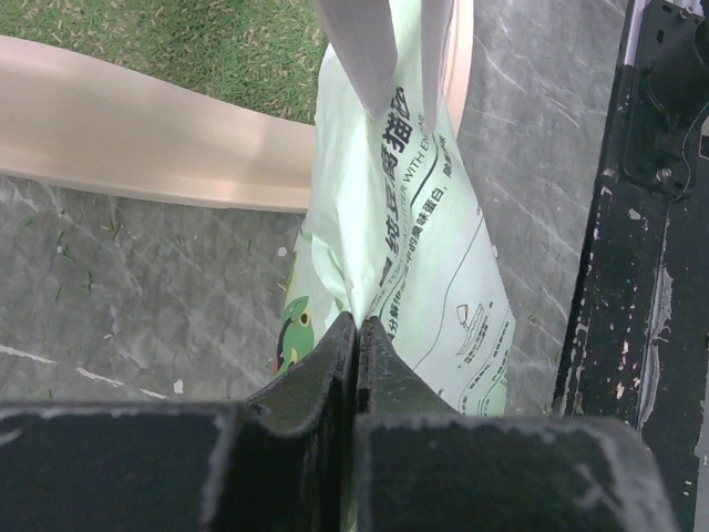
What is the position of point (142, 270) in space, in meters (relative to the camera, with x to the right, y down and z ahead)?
(-0.143, 0.003, 0.331)

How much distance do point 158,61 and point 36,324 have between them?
7.86 inches

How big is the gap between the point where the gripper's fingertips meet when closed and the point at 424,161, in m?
0.062

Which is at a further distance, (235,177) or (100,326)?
(100,326)

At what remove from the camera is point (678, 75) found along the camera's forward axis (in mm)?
379

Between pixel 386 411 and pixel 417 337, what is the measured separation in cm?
10.5

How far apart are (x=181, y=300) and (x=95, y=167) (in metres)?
0.107

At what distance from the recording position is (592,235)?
38.2 cm

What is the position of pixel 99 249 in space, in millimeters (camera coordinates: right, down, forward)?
(-172, -11, 331)

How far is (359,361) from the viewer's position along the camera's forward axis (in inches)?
4.22

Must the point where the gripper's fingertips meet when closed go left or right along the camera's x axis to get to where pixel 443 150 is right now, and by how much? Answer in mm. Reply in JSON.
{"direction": "right", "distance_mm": 30}

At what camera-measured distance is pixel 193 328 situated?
1.070 feet

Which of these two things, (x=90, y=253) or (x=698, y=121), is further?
(x=698, y=121)

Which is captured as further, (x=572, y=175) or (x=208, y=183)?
(x=572, y=175)

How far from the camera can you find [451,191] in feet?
0.592

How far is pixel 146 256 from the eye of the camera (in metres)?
0.334

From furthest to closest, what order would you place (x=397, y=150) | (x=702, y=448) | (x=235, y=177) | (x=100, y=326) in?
(x=702, y=448), (x=100, y=326), (x=235, y=177), (x=397, y=150)

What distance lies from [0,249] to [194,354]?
143 mm

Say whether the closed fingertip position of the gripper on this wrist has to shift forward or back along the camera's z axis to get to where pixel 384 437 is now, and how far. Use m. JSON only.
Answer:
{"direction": "back", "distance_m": 0.116}

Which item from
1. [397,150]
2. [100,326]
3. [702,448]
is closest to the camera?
[397,150]

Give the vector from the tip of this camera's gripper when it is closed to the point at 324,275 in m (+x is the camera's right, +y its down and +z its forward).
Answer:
(-0.012, -0.015, 0.003)

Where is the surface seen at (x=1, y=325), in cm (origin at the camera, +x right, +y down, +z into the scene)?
(-22.3, 3.8, 31.3)

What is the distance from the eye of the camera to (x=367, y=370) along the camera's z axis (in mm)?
98

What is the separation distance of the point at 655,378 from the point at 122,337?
38.6 centimetres

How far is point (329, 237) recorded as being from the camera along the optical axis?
150 mm

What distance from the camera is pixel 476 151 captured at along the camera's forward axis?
0.386 meters

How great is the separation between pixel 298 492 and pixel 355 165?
10.8 centimetres
